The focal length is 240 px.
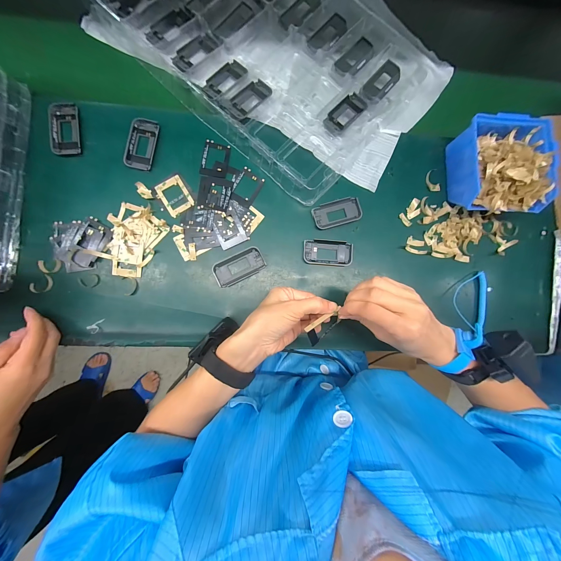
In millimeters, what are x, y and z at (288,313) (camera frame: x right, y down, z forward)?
(9, 37, 269)

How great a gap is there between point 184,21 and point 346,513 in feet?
2.13

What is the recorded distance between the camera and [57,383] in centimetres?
96.7

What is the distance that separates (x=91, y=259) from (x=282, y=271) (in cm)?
27.3

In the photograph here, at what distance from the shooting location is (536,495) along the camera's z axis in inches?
7.81

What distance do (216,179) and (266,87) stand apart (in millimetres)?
166

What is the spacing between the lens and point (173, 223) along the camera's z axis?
352mm

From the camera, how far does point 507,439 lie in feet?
0.88

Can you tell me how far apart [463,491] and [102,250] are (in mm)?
486

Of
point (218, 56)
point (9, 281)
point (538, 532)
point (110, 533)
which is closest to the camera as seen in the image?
point (538, 532)

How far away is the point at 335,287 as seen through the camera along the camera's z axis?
371mm

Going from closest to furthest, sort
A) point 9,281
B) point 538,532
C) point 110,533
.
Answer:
point 538,532
point 110,533
point 9,281

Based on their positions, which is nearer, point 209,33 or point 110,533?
point 110,533

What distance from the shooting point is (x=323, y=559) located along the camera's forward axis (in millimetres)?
153

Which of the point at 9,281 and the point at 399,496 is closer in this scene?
the point at 399,496

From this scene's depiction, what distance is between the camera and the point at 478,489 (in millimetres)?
205

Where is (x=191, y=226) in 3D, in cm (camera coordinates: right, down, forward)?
(-13.3, -8.0, 35.4)

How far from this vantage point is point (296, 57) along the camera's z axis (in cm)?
39.1

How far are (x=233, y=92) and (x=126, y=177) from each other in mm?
209

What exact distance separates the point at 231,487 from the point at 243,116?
457 mm

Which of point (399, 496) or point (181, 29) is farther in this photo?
point (181, 29)

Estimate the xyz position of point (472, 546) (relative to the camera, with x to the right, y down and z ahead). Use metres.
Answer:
(0.128, 0.177, 0.158)

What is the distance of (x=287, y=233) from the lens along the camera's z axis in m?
0.37
